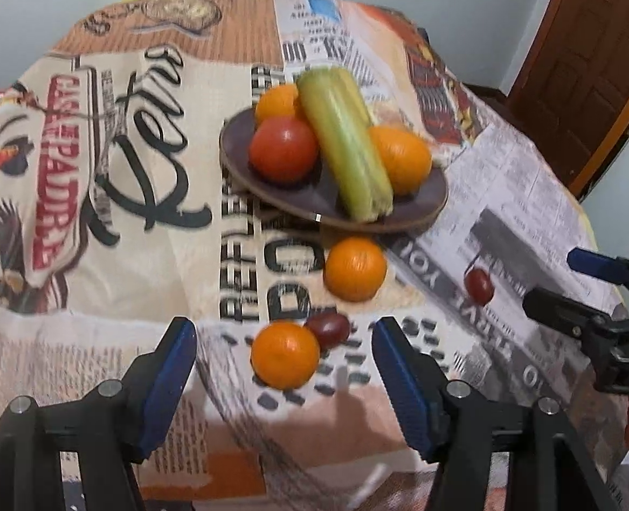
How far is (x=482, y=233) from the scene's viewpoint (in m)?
0.268

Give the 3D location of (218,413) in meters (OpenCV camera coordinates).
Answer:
(-0.047, 0.081, 0.149)

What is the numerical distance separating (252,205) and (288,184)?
29 millimetres

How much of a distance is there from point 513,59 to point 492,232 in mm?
2203

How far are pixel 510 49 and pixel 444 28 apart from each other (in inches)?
25.66

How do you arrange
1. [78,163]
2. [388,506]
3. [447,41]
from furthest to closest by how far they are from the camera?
[447,41]
[78,163]
[388,506]

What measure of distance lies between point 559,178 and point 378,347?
2.225 m

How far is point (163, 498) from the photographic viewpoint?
0.114m

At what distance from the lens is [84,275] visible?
16.7cm

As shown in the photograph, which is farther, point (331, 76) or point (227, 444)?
point (331, 76)

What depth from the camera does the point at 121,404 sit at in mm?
65

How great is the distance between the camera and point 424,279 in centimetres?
22.4

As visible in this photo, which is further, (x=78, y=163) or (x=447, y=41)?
(x=447, y=41)

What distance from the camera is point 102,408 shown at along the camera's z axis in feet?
0.202

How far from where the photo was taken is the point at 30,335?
14.1 centimetres

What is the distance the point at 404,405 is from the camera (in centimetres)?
8.5

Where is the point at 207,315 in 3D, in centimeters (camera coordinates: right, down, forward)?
(-6.1, 3.5, 18.1)
